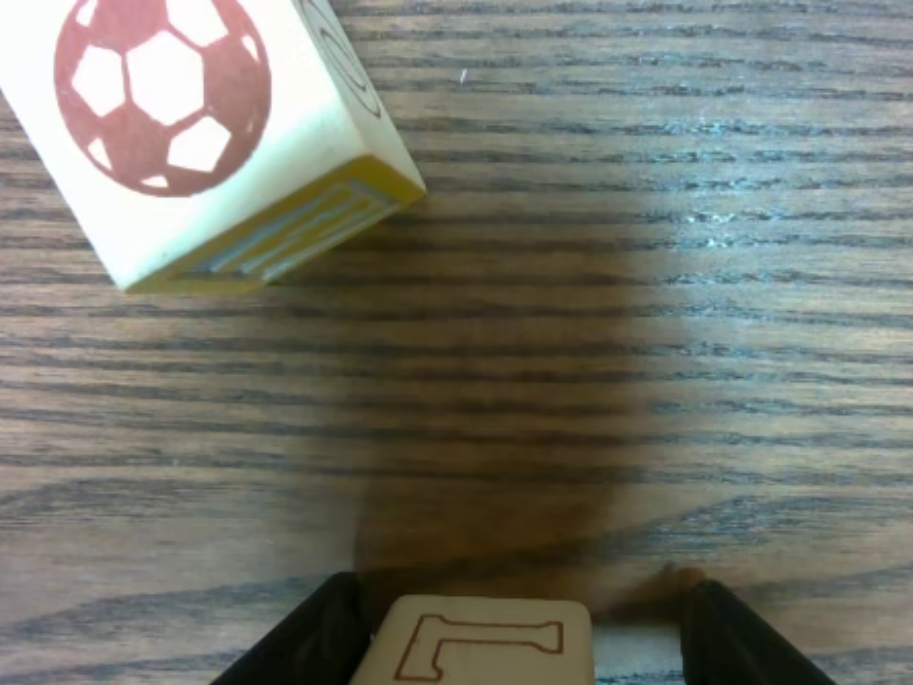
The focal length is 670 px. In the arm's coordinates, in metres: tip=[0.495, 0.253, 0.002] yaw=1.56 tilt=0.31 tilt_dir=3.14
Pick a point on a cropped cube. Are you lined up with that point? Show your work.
Cropped cube: at (478, 665)
Where the gripper would land: (541, 612)
Error right in the picture ≈ -0.008 m
Error up in the picture ≈ 0.001 m
Picture right, in the arm's axes = (cos(yaw), sin(yaw)) = (cos(1.56), sin(1.56)) = (0.011, 1.000)
Picture up, in the arm's axes = (-sin(yaw), cos(yaw)) = (-1.000, 0.011)
Move = error right × picture right + error up × picture up = -0.008 × (0.011, 1.000) + 0.001 × (-1.000, 0.011) = (-0.001, -0.008) m
Target = tip + move = (0.495, 0.253) + (-0.001, -0.008) = (0.494, 0.245) m
Distance to move = √((-0.001)² + (-0.008)²) = 0.008 m
Lined up (within 0.02 m)? 0.008 < 0.02, so yes
